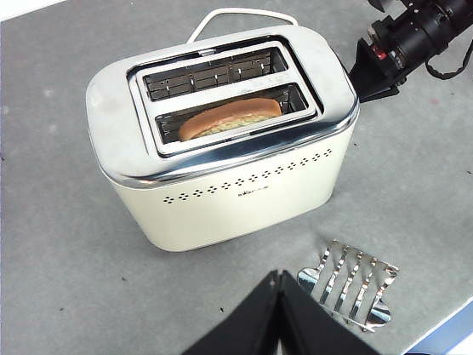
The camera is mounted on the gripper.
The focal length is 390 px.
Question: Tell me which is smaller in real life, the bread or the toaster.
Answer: The bread.

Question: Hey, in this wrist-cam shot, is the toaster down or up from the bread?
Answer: Down.

